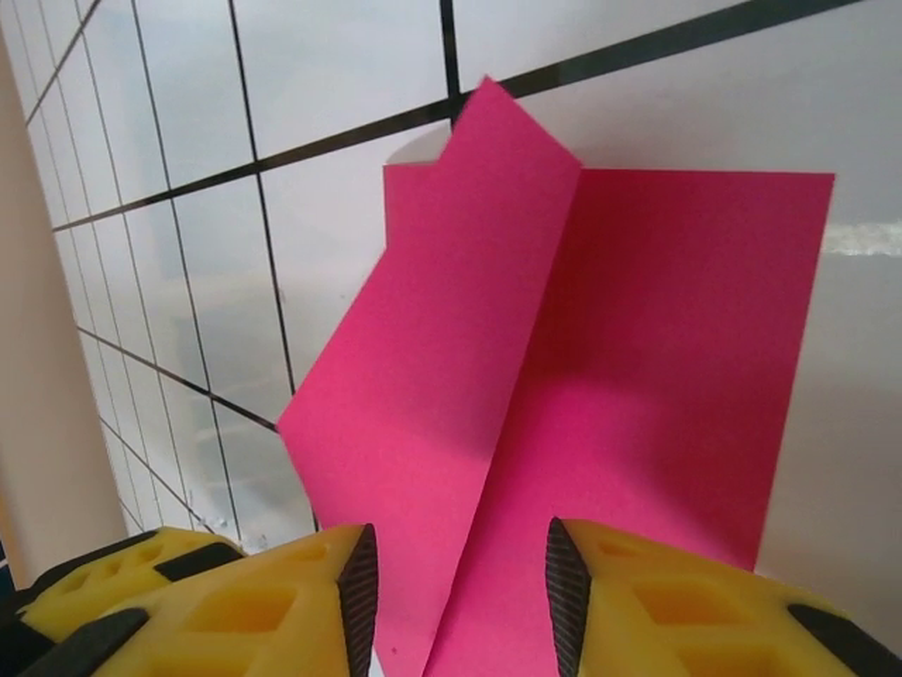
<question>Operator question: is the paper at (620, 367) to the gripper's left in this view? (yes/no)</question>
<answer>No.</answer>
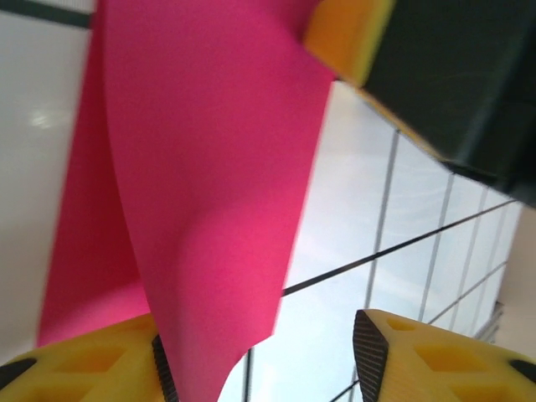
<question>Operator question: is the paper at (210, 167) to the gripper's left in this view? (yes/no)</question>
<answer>Yes.</answer>
